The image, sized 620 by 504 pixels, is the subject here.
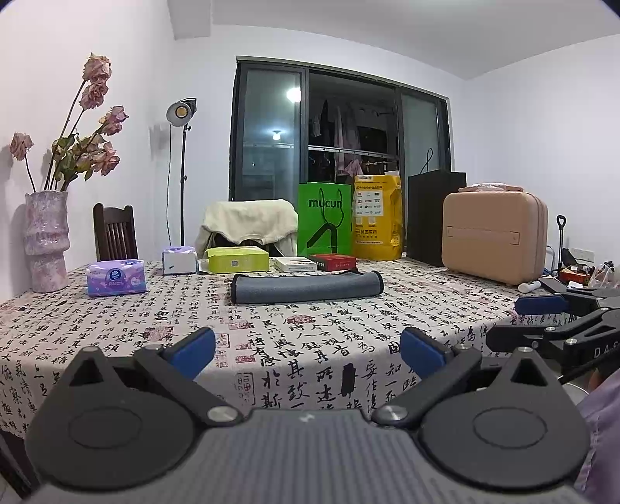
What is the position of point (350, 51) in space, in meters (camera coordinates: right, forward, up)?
(0.422, 2.346, 2.094)

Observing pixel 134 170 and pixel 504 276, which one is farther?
pixel 134 170

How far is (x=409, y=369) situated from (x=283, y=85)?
2.658 m

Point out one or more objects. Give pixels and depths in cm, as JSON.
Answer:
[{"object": "red box", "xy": [333, 262], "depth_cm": 83.0}, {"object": "grey towel", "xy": [306, 287], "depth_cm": 53.4}, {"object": "chair", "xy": [114, 237], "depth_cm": 112.4}, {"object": "patterned tablecloth", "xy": [310, 341], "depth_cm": 36.0}, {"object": "yellow-green box", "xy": [238, 259], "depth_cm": 78.6}, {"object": "tan case", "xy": [494, 237], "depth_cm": 62.8}]

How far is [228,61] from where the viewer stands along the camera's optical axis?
205.4cm

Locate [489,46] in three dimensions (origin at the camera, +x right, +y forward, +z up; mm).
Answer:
(1987, 2041, 2337)

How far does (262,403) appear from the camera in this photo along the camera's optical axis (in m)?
0.292

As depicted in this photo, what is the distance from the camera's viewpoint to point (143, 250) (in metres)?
1.596

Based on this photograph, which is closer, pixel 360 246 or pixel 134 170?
pixel 360 246

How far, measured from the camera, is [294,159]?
2492 millimetres

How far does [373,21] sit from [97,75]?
109.43 inches

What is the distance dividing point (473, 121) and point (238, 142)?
109.41 inches

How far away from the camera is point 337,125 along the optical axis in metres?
3.133

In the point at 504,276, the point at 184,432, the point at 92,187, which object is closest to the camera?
the point at 184,432

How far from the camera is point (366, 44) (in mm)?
2379

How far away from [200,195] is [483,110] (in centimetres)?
327.5

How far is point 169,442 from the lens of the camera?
0.048 m

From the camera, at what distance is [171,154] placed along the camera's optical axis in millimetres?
1868
